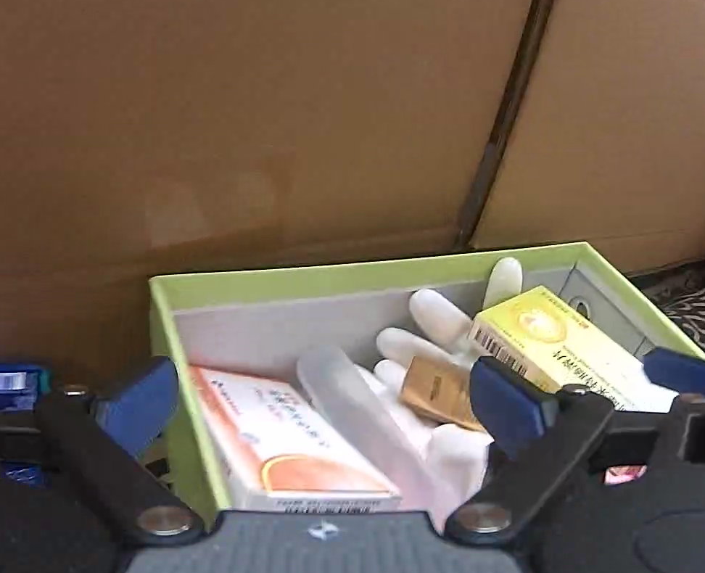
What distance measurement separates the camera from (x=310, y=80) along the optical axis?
0.706 ft

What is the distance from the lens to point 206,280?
9.12 inches

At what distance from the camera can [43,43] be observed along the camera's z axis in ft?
0.490

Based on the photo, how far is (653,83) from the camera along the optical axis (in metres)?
0.331

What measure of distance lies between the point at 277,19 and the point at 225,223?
0.094 metres

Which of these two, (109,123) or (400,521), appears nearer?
(400,521)

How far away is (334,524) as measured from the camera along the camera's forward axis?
6.3 centimetres

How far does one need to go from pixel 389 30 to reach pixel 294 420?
6.87 inches

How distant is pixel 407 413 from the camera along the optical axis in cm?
26.4

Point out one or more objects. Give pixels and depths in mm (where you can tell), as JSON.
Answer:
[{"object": "clear tube", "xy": [353, 402]}, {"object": "yellow carton", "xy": [555, 341], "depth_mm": 281}, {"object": "orange-and-white carton", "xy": [288, 438], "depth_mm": 208}, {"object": "white glove", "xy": [418, 341], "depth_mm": 288}, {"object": "green-rimmed box", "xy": [163, 322], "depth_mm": 202}, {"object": "small bronze carton", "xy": [429, 387], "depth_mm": 269}]

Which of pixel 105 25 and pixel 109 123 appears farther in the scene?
pixel 109 123

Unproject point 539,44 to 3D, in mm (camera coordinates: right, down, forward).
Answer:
(104, -130, 261)

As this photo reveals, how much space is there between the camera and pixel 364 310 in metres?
0.284

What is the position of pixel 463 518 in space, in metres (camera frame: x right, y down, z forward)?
(0.014, 0.030, 0.064)

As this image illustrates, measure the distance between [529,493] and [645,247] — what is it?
498 mm

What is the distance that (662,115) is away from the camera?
361 mm

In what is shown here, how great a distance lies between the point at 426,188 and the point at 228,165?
11.8 cm

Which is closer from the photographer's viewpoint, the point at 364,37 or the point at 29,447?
the point at 29,447
